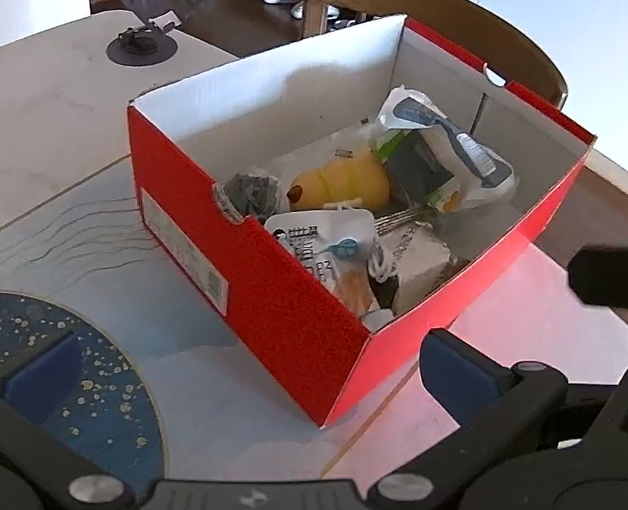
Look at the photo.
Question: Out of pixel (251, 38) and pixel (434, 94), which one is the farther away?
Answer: Pixel (251, 38).

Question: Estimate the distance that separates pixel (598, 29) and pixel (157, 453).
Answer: Approximately 73.4 inches.

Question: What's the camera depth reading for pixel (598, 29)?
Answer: Approximately 59.5 inches.

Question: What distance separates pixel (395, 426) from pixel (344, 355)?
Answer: Approximately 3.9 inches.

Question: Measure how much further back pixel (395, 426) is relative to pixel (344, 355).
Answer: Approximately 2.8 inches.

